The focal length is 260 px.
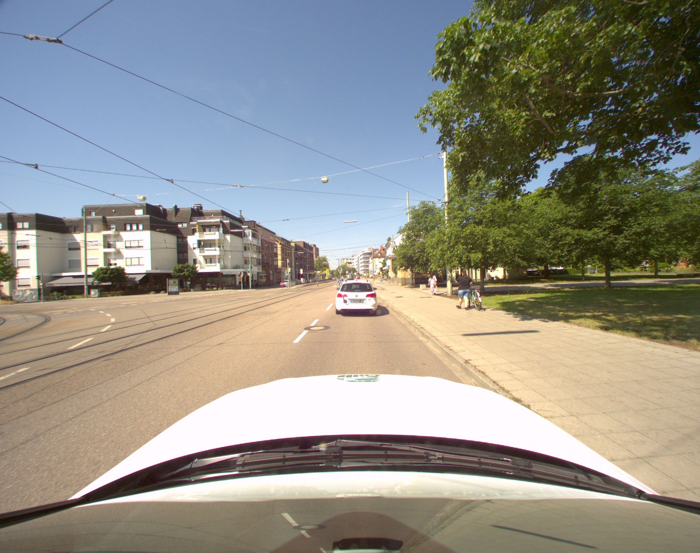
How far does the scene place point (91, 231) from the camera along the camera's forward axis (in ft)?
136

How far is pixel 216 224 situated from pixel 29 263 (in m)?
25.6

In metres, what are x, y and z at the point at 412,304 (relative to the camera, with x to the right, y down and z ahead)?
(2.92, 1.46, 13.18)

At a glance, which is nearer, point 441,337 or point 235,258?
point 441,337

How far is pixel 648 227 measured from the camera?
558 inches

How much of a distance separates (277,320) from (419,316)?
17.3 feet

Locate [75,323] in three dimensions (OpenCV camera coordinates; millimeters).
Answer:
(-12292, 2109, 11533)

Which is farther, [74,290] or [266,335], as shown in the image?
[74,290]

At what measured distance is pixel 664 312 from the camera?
732cm

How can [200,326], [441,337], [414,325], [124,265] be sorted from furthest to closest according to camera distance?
[124,265], [200,326], [414,325], [441,337]

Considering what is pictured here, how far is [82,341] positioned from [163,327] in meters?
2.17

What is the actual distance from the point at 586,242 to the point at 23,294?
61.6 meters

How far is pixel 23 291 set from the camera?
34359 mm

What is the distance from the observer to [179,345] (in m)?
6.58

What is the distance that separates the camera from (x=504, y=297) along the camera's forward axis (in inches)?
527

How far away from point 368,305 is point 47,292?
161 feet

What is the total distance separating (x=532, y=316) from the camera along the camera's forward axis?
7.61 m

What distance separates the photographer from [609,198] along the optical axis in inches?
612

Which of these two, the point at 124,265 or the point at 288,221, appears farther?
the point at 124,265

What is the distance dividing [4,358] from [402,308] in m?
11.7

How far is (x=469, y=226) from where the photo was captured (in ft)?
50.6

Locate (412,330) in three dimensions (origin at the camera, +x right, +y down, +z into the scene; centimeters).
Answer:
(166, 157, 755)

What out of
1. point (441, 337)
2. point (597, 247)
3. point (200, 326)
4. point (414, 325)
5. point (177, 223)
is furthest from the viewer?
point (177, 223)
